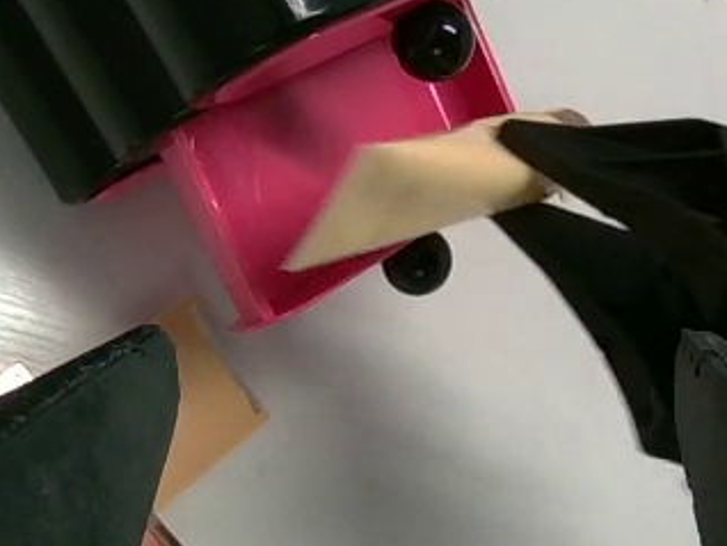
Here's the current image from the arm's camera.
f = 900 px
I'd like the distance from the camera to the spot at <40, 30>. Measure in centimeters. approx. 32.3 centimetres
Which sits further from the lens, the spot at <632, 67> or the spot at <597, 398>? the spot at <632, 67>
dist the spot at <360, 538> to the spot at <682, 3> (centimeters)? approx. 52.2 centimetres
